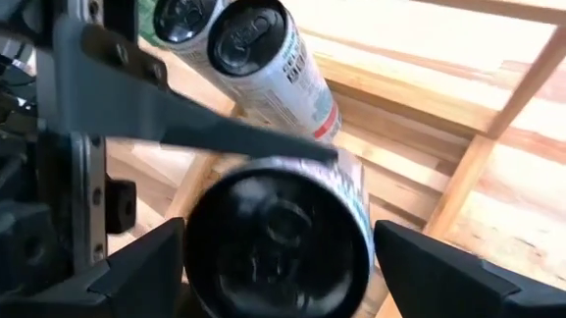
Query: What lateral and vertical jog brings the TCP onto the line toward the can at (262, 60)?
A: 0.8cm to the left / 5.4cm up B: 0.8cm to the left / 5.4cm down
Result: A
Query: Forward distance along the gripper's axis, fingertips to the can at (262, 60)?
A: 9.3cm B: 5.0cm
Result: A
